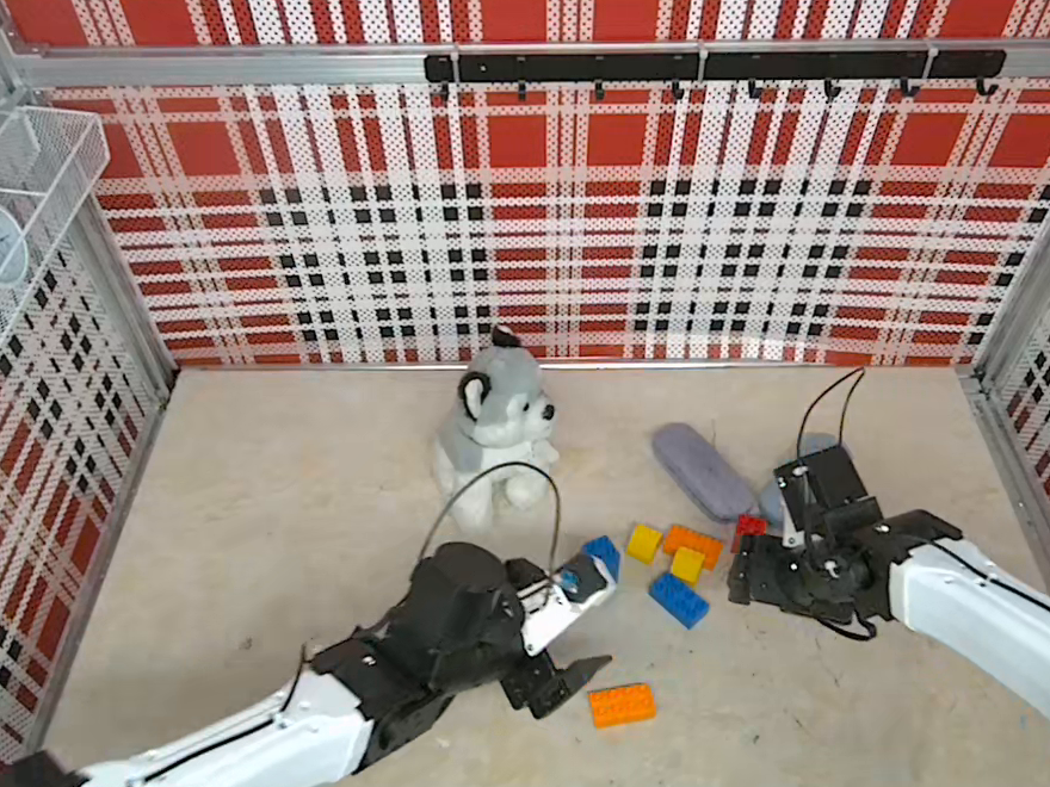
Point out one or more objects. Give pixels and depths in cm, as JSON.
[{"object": "long orange lego brick", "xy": [612, 705], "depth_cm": 90.6}]
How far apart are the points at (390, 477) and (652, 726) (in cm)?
45.4
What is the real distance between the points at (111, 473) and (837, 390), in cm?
91.6
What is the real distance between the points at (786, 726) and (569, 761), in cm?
23.0
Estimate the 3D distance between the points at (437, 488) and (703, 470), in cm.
33.3
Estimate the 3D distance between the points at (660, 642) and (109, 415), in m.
0.77
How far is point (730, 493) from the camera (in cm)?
106.1
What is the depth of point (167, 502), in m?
1.10
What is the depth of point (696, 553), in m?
1.02
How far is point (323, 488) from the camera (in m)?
1.12
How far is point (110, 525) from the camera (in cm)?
113.0
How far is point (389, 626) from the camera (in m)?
0.65
